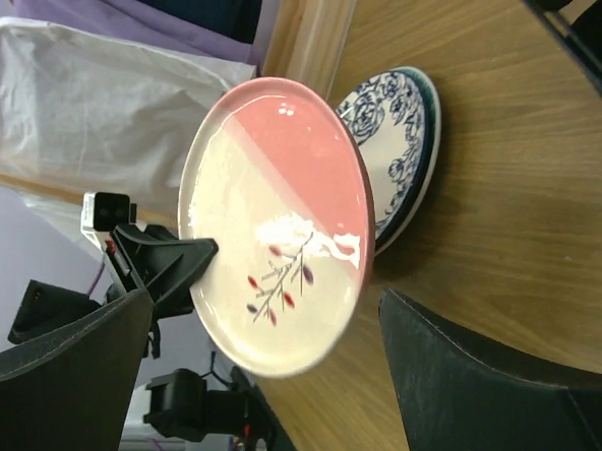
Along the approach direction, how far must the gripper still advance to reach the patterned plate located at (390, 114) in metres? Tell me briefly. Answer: About 0.285 m along the axis.
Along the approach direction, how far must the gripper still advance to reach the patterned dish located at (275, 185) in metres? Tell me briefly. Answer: About 0.128 m along the axis.
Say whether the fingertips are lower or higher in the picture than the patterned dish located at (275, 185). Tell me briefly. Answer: In the picture, the fingertips appear lower than the patterned dish located at (275, 185).
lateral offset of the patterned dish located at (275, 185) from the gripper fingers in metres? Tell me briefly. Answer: Probably 0.004 m to the right.
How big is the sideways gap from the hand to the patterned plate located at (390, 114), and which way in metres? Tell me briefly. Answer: From here, 0.123 m to the right.
